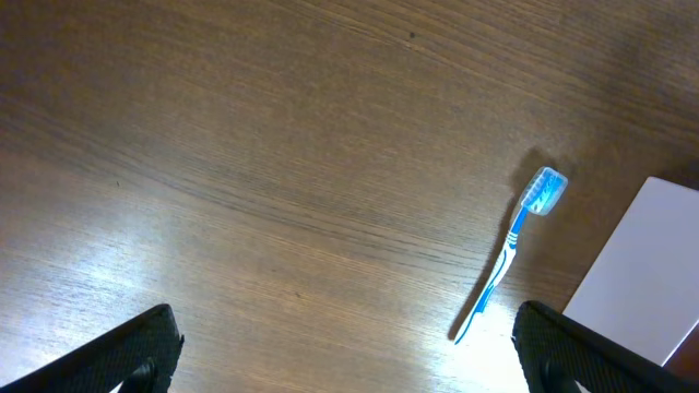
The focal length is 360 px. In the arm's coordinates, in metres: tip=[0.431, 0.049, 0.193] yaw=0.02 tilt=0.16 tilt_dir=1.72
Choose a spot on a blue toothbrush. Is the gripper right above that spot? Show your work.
Blue toothbrush: at (544, 189)
Spot straight below the gripper: (355, 165)
Error right in the picture ≈ 0.149 m
Error up in the picture ≈ -0.014 m
Picture right, in the arm's axes = (cos(yaw), sin(yaw)) = (cos(0.02), sin(0.02)) = (1.000, 0.020)
Picture up, in the arm's axes = (-sin(yaw), cos(yaw)) = (-0.020, 1.000)
Move = error right × picture right + error up × picture up = 0.149 × (1.000, 0.020) + (-0.014) × (-0.020, 1.000) = (0.149, -0.011) m
Goal = tip + move = (0.431, 0.049) + (0.149, -0.011) = (0.580, 0.038) m
Length of the move = √(0.149² + (-0.011)²) = 0.149 m
Lined up (within 0.02 m)? 0.149 ≥ 0.02, so no
